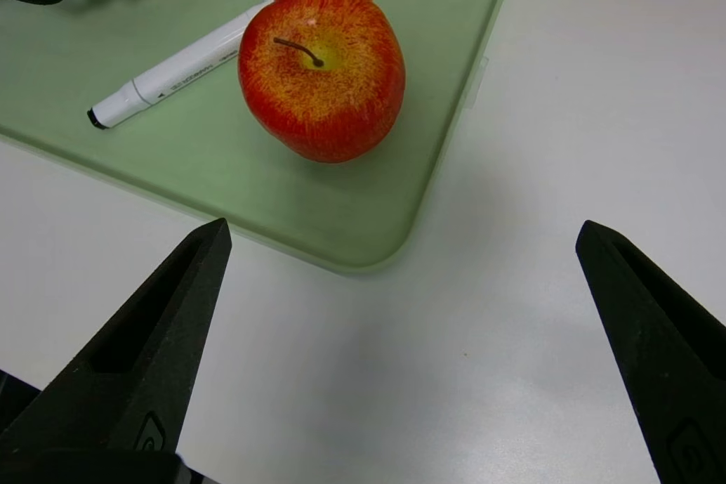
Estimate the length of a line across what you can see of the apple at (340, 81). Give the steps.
Real span ≈ 7.4 cm
Edges: (239, 81), (404, 81)
Span in the image = 404 − 239 = 165 px
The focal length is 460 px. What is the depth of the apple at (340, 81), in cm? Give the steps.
Depth = focal length × real span ÷ span in the image = 460 × 7.4 ÷ 165 = 20.6 cm
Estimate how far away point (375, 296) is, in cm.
25.6
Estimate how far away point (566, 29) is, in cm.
24.8
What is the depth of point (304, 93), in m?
0.197
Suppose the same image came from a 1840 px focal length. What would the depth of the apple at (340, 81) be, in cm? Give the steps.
Depth = focal length × real span ÷ span in the image = 1840 × 7.4 ÷ 165 = 82.5 cm
